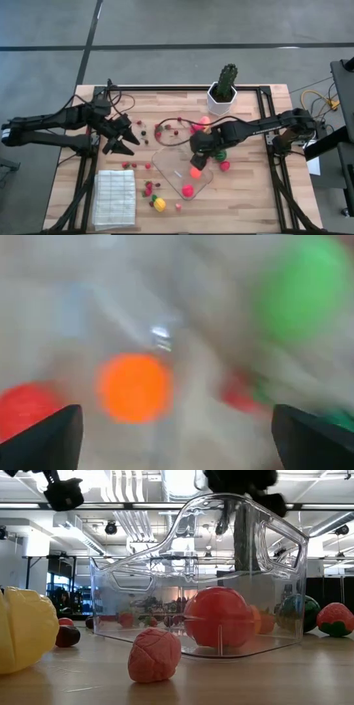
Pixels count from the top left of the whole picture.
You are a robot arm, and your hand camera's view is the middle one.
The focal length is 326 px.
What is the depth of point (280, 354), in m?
0.24
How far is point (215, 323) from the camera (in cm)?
24.9
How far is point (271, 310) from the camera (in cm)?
20.5
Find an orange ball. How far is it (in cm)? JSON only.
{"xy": [133, 388], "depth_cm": 22.8}
